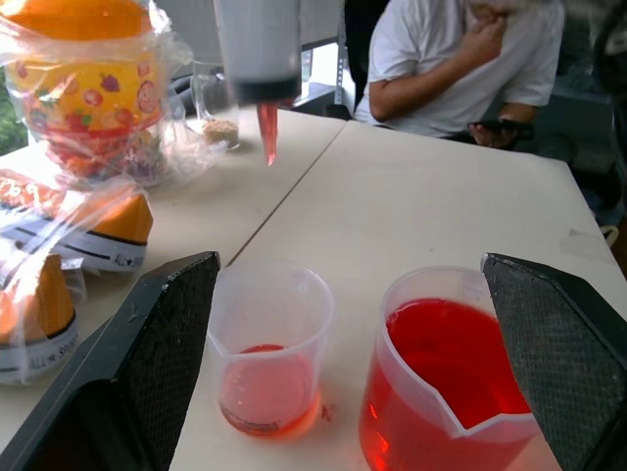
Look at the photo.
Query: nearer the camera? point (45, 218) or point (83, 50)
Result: point (45, 218)
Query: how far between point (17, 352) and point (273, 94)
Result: 22.0 cm
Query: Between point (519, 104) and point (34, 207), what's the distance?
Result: 116.4 cm
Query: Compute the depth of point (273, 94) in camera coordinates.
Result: 18.8 cm
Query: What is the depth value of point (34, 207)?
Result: 30.4 cm
